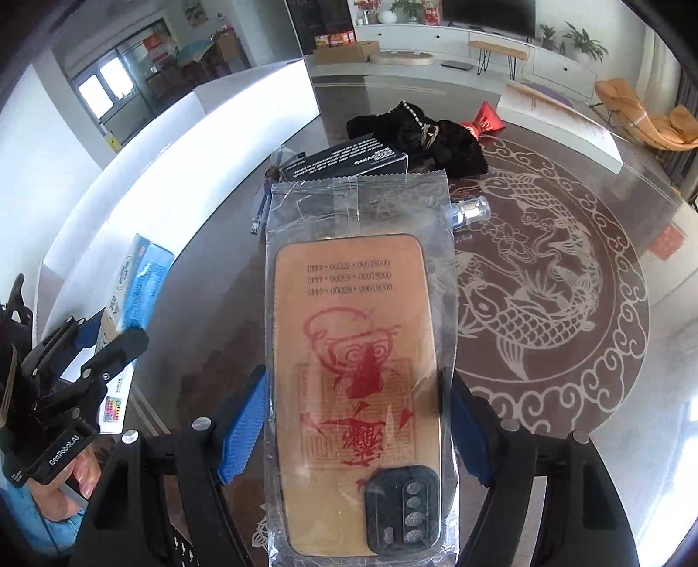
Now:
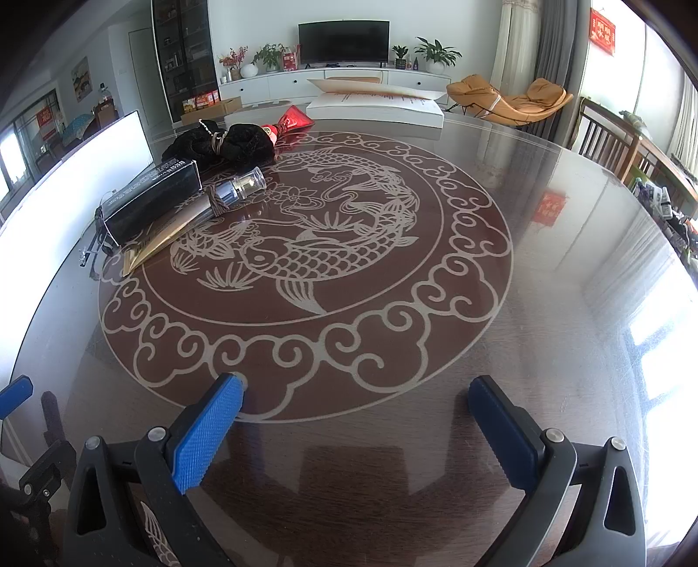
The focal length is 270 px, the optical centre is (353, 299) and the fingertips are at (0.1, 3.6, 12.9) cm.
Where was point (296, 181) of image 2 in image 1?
[507, 214]
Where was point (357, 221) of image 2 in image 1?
[560, 292]
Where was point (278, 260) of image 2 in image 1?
[499, 315]
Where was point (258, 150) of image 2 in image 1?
[472, 163]
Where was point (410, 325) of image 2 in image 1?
[572, 404]
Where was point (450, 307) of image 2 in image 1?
[597, 396]
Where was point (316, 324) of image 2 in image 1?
[520, 387]
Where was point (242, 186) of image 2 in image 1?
[468, 212]
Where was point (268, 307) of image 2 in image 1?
[488, 362]
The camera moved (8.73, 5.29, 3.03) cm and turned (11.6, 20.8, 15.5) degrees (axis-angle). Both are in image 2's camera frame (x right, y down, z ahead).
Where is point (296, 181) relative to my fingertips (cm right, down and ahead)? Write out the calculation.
Same point in image 1: (507, 214)
Lens distortion: too large to triangulate
Depth ≈ 21.9 cm
Right of the camera ≈ -5.0 cm
Down from the camera ≈ -10.5 cm
Offset = (right, down, depth) - fingertips = (-5.0, -10.5, 21.9) - (0.1, 3.6, 12.9) = (-5.1, -14.1, 9.0) cm
Would the fingertips close on that exact spot? no
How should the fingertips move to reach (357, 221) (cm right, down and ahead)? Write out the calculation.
Same point in image 1: (560, 292)
Lens distortion: too large to triangulate
Depth ≈ 18.3 cm
Right of the camera ≈ 0.3 cm
Down from the camera ≈ -5.5 cm
Offset = (right, down, depth) - fingertips = (0.3, -5.5, 18.3) - (0.1, 3.6, 12.9) = (0.2, -9.1, 5.4) cm
Would the fingertips close on that exact spot? no
